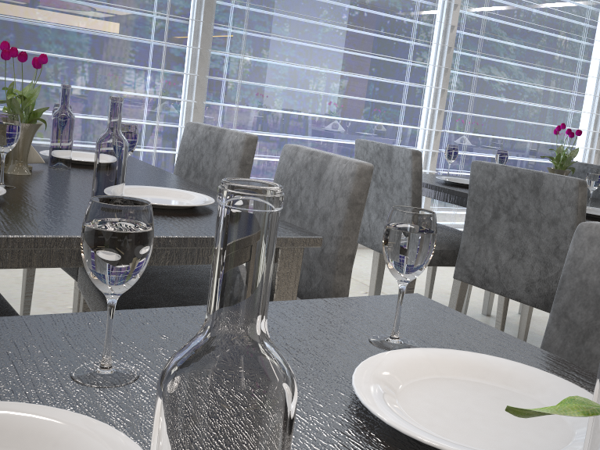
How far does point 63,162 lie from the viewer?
1.66m

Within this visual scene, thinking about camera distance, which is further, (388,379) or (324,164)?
(324,164)

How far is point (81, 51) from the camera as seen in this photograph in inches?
135

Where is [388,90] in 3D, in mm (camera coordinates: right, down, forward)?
(575, -878, 4448)

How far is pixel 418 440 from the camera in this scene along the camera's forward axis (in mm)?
474

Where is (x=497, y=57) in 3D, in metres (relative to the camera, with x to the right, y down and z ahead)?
(1.42, -1.21, 4.89)

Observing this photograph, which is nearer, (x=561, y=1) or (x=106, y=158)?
(x=106, y=158)

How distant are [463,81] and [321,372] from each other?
4.45 m

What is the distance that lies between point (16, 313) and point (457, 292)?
136 centimetres

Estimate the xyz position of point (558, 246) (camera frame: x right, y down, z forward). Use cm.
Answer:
(70, 6, 185)

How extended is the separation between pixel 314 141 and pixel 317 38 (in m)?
0.62

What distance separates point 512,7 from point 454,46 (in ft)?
2.26

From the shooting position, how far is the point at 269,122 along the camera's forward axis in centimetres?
405

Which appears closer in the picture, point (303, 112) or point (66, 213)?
point (66, 213)

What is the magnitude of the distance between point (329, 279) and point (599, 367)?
3.48 ft

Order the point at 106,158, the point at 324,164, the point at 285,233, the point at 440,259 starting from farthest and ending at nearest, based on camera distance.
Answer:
the point at 440,259 → the point at 324,164 → the point at 285,233 → the point at 106,158

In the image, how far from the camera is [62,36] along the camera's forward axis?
3.37 m

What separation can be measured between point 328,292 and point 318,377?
822mm

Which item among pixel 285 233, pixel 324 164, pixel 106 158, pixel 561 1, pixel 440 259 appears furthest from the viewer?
pixel 561 1

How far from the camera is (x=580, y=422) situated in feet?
1.81

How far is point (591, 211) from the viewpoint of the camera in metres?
2.18

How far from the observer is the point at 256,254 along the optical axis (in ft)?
0.79

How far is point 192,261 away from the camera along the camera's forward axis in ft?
3.78
